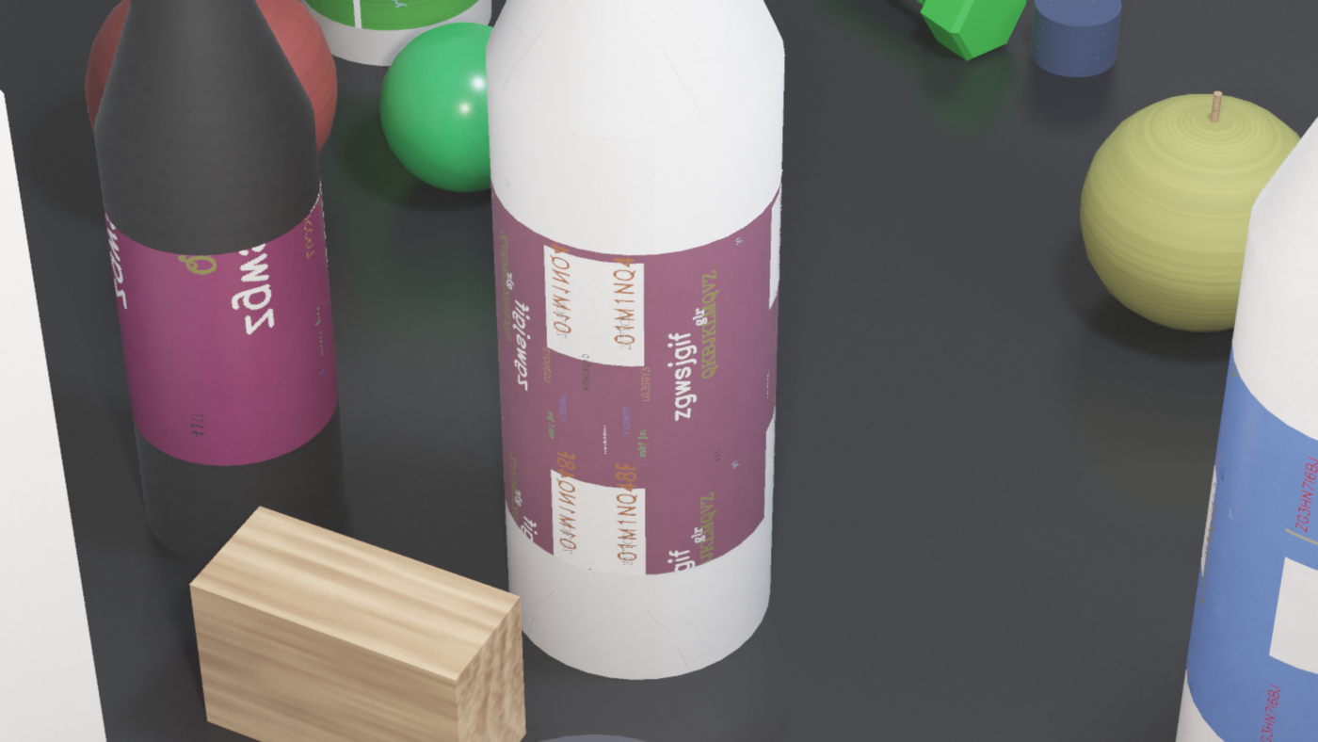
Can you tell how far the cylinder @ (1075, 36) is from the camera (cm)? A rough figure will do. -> Approximately 113 centimetres.
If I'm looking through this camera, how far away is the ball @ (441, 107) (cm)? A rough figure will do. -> That's 105 centimetres.
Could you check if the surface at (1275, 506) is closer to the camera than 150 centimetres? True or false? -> True.
